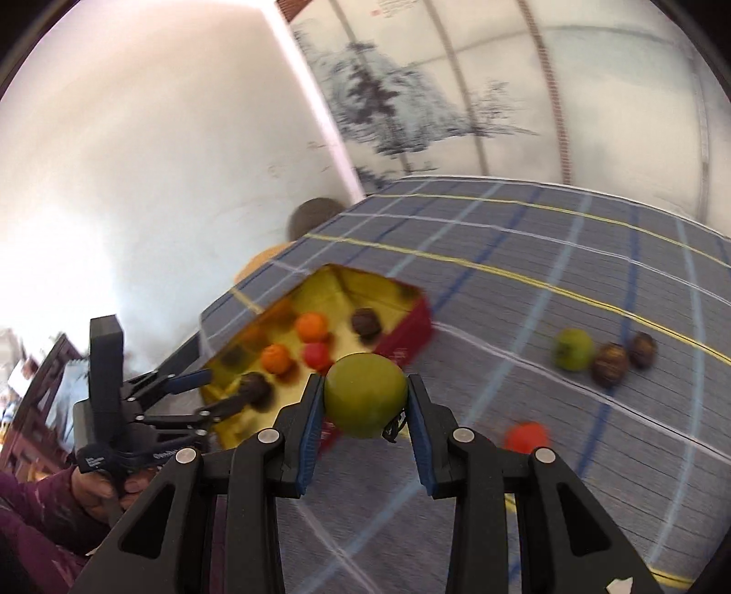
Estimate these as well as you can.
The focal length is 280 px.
am i right that the spot at pixel 443,196 is further from camera than the spot at pixel 188,309
no
quick q: the spot at pixel 529,272 under 40 centimetres from the cam?
yes
does the spot at pixel 379,257 sit closer to the lens than the spot at pixel 163,129 does
yes
